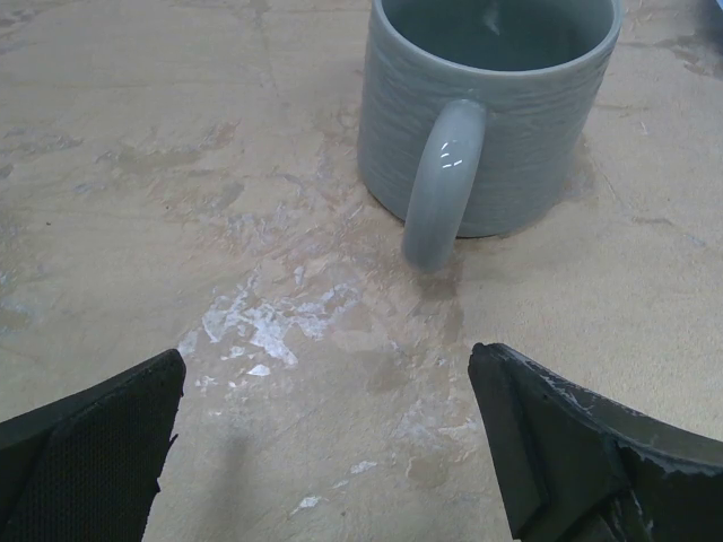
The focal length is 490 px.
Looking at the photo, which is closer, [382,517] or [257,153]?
[382,517]

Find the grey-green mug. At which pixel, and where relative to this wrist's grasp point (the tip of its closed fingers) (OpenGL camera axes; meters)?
(490, 113), offset (0.052, 0.080, -0.017)

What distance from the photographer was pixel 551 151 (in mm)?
189

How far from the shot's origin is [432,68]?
0.161 metres

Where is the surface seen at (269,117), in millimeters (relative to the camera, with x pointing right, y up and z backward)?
(-51, 84, -268)

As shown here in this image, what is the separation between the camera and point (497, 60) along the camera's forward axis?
23.9cm

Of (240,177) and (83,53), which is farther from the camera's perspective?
(83,53)

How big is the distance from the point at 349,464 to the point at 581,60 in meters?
0.159

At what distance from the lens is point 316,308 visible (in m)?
0.207

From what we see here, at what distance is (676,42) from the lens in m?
0.302

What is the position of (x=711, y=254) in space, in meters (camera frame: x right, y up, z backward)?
(0.160, 0.007, -0.220)

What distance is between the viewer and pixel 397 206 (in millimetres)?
220

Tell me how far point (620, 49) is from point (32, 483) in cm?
35.2

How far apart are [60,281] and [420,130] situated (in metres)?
0.169

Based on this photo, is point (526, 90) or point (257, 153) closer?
point (526, 90)

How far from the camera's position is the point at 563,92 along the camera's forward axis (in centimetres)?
16.5

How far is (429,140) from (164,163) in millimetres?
156

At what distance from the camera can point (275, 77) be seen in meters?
0.285
